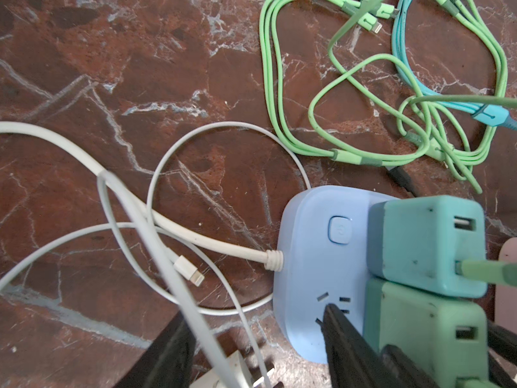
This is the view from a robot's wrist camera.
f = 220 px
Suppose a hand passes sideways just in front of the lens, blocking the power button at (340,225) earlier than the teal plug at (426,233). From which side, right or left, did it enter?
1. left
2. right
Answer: 1. left
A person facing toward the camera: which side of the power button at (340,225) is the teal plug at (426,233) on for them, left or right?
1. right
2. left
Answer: 2. left
